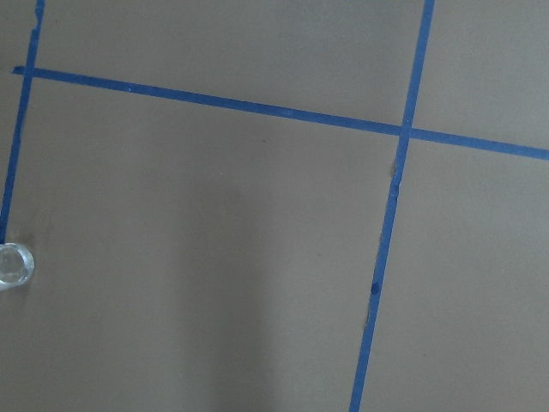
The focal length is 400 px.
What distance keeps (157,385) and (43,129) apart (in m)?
0.299

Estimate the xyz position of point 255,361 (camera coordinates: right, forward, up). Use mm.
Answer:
(-21, 414, -164)

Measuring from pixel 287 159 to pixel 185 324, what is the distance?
0.203m

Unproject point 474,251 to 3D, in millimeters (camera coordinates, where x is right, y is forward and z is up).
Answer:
(201, 399, -48)

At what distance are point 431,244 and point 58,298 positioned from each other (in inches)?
15.56

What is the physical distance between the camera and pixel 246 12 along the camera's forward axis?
0.408m

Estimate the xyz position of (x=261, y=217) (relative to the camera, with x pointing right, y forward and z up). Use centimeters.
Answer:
(-1.5, 41.1, -1.3)

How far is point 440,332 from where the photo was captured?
0.402 metres

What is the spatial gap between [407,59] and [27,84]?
0.400 m

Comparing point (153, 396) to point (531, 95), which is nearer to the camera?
point (531, 95)

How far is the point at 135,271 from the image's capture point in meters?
0.419

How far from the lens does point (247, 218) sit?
1.351 feet

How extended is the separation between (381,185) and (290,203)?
0.309 ft

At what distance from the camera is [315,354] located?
0.410 meters

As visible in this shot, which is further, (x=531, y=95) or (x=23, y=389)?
(x=23, y=389)

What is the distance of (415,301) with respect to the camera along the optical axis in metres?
0.403

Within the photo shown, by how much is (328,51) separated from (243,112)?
0.106 m

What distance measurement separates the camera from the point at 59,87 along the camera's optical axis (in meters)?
0.421

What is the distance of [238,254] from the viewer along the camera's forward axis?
1.355ft

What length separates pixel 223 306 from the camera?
1.360 ft
